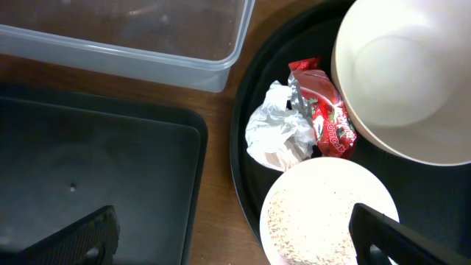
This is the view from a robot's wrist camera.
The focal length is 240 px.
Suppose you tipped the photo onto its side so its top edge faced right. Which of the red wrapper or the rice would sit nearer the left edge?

the rice

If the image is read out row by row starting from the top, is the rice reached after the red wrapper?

yes

